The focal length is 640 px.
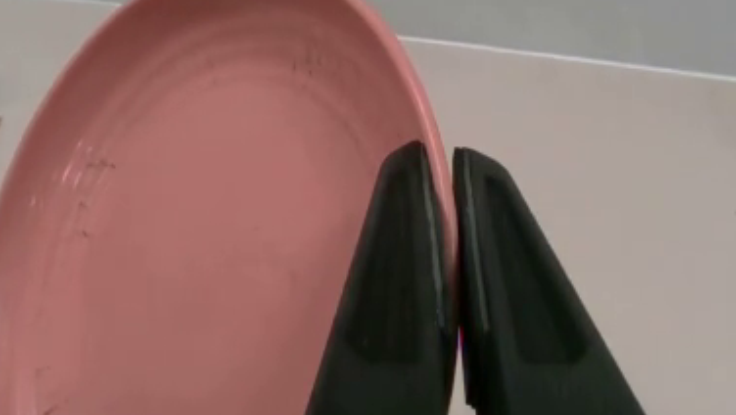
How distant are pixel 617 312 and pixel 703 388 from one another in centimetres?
7.3

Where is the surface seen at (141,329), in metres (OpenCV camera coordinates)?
(-0.066, 0.035, 0.190)

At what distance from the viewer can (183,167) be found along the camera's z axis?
19.2 centimetres

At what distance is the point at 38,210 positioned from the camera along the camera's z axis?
0.211 metres

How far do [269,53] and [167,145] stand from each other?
0.046 metres

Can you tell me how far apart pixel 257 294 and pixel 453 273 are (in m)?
0.079

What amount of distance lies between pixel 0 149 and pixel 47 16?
0.325 meters

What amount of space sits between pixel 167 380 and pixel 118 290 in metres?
0.035

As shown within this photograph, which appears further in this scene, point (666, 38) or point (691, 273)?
point (666, 38)

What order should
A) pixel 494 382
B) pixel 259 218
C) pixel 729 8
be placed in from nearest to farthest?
pixel 494 382, pixel 259 218, pixel 729 8

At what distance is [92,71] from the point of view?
0.646 ft

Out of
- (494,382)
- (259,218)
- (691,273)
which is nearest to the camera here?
(494,382)

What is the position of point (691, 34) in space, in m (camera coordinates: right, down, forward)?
(0.330, -0.177, 0.631)

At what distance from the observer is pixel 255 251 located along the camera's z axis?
173mm

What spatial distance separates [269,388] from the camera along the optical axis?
160 mm

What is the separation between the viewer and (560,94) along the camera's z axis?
660 millimetres

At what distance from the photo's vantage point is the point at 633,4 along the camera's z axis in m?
0.637

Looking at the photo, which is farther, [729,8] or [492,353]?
[729,8]

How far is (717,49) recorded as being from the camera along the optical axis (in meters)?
0.632

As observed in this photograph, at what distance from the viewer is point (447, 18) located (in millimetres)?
725

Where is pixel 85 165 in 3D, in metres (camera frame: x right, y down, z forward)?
(-0.091, -0.014, 0.209)

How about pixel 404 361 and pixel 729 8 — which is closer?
pixel 404 361

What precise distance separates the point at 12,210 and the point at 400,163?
14.8cm
